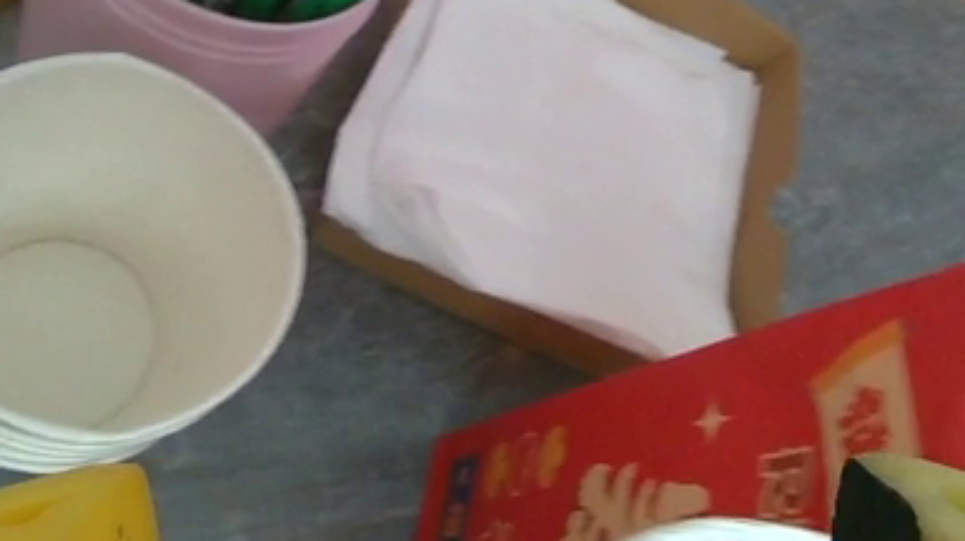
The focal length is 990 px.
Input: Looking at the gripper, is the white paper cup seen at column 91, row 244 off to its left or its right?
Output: I'd say left.
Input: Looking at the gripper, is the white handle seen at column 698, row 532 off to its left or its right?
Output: I'd say right.
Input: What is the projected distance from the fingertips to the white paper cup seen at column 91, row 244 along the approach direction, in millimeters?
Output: Around 194 millimeters forward.
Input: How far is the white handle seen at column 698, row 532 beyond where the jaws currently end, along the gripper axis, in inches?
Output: Around 2.0 inches forward.
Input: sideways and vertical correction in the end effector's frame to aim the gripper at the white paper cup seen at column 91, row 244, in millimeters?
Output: It's 125 millimeters left and 91 millimeters down in the gripper's frame.
